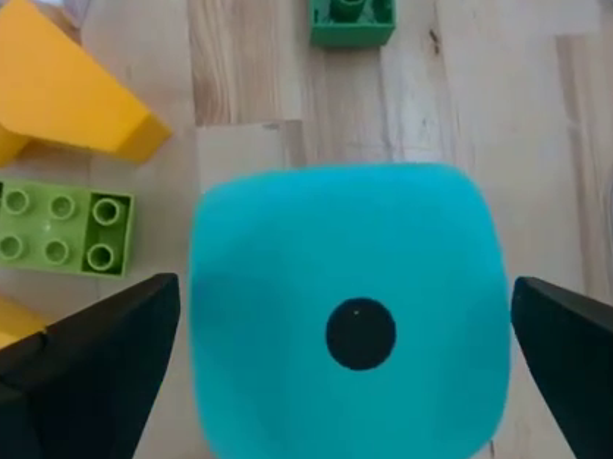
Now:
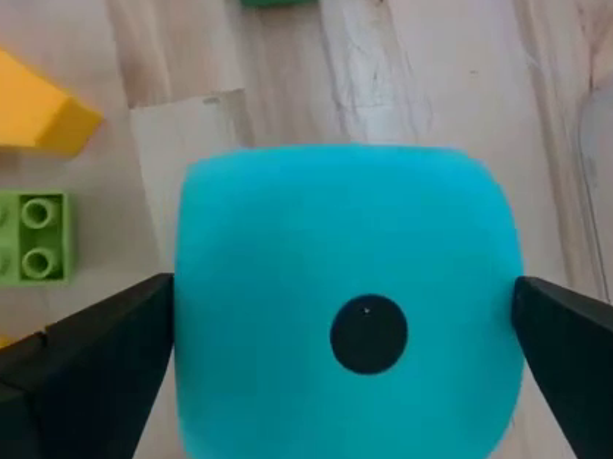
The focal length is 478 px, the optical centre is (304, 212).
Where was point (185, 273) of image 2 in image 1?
moved
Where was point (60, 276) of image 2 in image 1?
[119, 271]
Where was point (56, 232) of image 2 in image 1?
[120, 230]
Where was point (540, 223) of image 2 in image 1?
[566, 276]
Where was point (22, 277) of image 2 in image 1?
[84, 268]
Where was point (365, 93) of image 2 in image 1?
[413, 136]
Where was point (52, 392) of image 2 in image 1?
on the gripper
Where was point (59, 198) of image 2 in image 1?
[127, 200]
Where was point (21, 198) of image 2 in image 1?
[93, 196]
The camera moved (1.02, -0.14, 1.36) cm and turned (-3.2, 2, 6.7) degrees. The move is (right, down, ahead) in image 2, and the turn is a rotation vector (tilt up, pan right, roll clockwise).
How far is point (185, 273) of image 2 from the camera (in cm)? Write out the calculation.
In image 1: it moved, so can't triangulate
Estimated depth ≈ 9.9 cm
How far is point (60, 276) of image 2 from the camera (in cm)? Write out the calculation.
In image 1: (119, 271)
Lens distortion: small
Without the rotation = (119, 271) rotated by (3.2, -2, -6.7) degrees = (108, 267)
Parallax in x = 108 - 60 = 48 px
Pixels from centre = 108 - 304 = -196 px
Depth = (focal length * move right - pixels from centre * move ahead) / parallax = (478 * 1.02 - (-196) * 1.36) / 48 = (487.56 - (-266.56)) / 48 = 754.12 / 48 = 15.7 cm
